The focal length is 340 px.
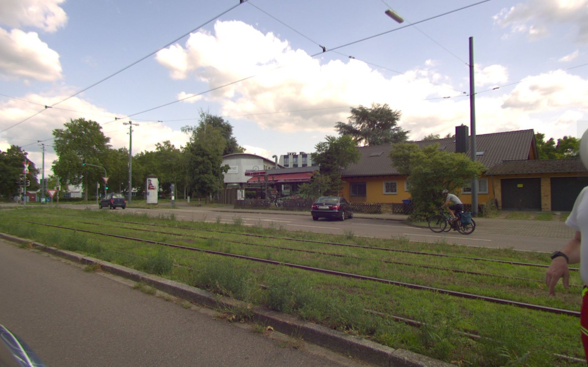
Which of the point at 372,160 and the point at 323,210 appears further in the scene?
the point at 372,160

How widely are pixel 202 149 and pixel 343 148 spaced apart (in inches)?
792

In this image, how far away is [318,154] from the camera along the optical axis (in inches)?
1328

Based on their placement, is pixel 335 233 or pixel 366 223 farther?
pixel 366 223

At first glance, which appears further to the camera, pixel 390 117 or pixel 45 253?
pixel 390 117

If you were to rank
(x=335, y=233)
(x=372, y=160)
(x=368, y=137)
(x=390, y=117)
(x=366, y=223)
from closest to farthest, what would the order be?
1. (x=335, y=233)
2. (x=366, y=223)
3. (x=372, y=160)
4. (x=368, y=137)
5. (x=390, y=117)

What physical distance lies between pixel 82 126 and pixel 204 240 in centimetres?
7729

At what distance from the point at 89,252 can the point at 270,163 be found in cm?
6834

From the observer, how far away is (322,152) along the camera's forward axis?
3365 centimetres

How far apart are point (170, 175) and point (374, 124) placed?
41.7m

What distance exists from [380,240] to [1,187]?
9336 cm

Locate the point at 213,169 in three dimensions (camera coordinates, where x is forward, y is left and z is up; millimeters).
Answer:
(45112, 10721, 1774)

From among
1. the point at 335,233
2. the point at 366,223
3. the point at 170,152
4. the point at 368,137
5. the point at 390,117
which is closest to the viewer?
the point at 335,233

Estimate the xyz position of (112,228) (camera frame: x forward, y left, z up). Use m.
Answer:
(15.09, 8.10, -1.96)

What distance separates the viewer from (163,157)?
68665 mm

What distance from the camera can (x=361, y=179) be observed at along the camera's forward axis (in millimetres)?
35134

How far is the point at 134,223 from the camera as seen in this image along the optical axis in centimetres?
1802

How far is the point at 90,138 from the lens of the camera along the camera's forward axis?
73797 mm

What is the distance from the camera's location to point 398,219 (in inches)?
845

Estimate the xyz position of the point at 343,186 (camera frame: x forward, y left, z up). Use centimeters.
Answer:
(3642, -539, -29)

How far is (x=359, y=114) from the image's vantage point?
61.9 m

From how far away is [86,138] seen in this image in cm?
7345

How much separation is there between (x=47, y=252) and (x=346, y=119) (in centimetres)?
5748
